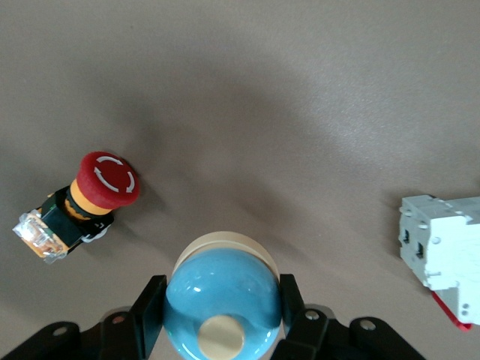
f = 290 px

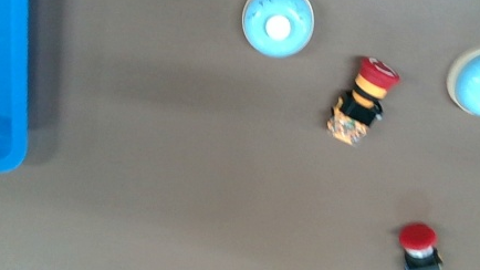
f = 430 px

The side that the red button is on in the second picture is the right.
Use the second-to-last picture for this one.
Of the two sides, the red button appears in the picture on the left.
